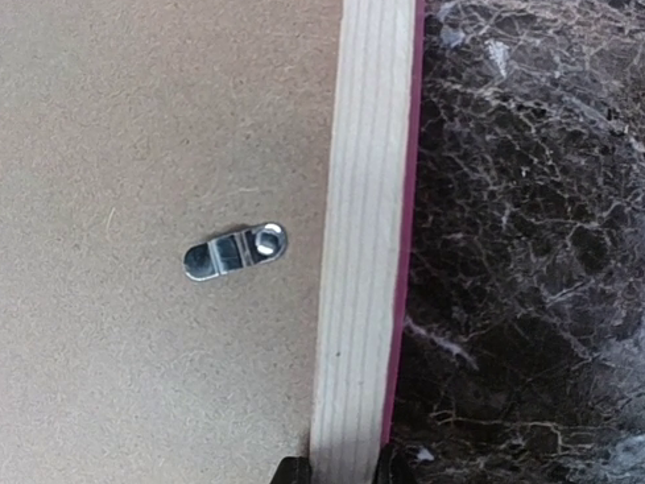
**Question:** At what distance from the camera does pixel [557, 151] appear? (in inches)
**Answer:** 3.5 inches.

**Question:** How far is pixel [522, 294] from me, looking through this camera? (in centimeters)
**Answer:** 9.2 centimeters.

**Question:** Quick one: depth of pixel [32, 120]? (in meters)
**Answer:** 0.115 meters.

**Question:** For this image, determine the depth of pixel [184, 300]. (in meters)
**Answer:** 0.104 meters.

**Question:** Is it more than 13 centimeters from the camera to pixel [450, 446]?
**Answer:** Nope.

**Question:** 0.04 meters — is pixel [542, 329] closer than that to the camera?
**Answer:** Nope.

